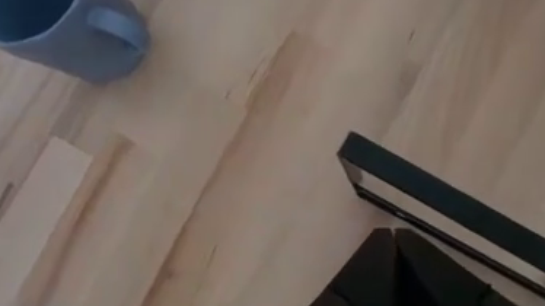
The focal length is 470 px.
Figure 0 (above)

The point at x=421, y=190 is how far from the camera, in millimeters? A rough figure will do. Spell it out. one hundred sixty-six millimetres
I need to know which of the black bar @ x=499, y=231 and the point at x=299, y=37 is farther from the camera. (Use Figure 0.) the point at x=299, y=37
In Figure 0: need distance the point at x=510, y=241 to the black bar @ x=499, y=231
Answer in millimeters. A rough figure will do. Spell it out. six millimetres
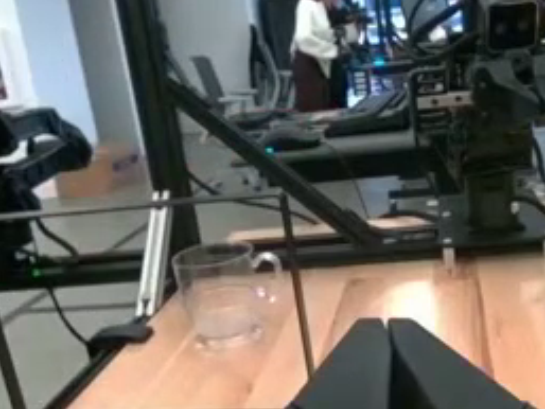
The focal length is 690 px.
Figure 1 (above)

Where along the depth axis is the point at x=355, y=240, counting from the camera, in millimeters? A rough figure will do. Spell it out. seven hundred ninety-five millimetres
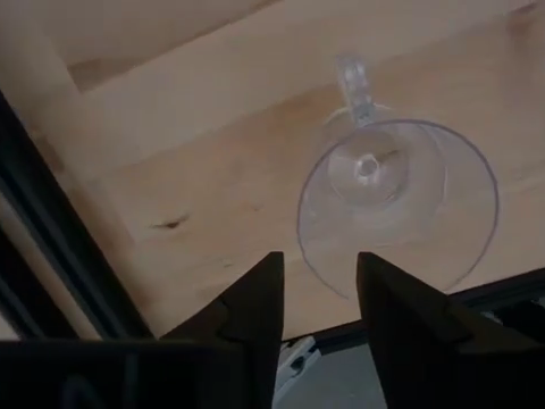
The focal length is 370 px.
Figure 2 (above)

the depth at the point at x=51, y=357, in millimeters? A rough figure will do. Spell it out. thirty-five millimetres
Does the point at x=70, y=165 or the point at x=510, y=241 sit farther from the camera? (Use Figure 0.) the point at x=70, y=165
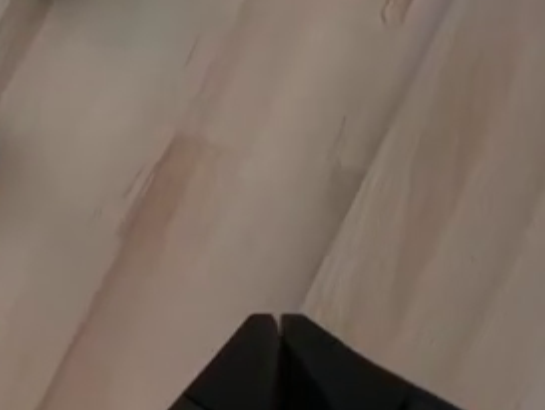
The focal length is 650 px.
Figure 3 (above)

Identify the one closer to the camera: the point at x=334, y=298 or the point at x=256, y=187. the point at x=334, y=298
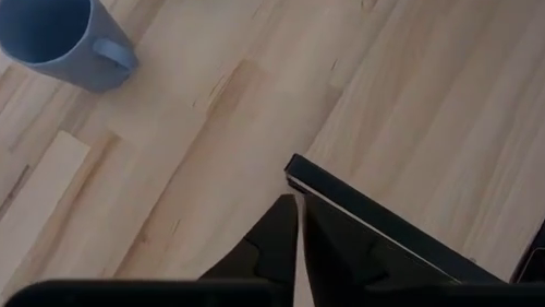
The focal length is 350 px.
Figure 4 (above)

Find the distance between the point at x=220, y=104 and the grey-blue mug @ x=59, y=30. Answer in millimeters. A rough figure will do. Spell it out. one hundred seventy-seven millimetres
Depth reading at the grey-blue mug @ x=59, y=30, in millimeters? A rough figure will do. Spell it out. three hundred forty-eight millimetres
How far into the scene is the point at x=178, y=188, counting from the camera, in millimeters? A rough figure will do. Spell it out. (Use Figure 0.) three hundred eighty-six millimetres
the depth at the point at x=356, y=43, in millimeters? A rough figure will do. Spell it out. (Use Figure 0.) three hundred seventy-five millimetres
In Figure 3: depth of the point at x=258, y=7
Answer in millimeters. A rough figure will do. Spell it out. four hundred two millimetres
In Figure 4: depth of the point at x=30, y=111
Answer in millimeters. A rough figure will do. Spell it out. three hundred eighty-one millimetres
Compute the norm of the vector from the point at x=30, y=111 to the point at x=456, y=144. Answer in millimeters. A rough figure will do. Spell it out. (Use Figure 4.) four hundred forty millimetres
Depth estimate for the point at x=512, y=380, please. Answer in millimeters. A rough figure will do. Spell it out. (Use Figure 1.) four hundred eighty-three millimetres
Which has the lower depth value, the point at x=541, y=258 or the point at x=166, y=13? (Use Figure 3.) the point at x=541, y=258
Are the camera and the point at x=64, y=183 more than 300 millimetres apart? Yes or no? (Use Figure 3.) yes
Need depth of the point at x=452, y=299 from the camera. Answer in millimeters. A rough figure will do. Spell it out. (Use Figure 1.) six hundred forty-two millimetres
